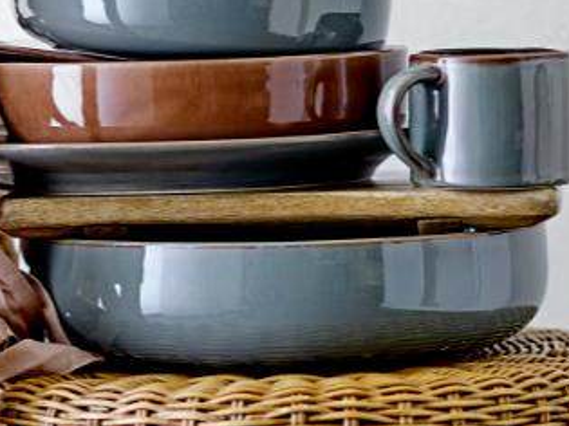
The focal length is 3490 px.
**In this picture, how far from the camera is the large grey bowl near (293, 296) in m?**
1.86 m.

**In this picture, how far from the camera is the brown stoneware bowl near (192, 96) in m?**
1.89 m.

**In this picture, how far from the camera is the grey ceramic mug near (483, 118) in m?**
1.87 m.

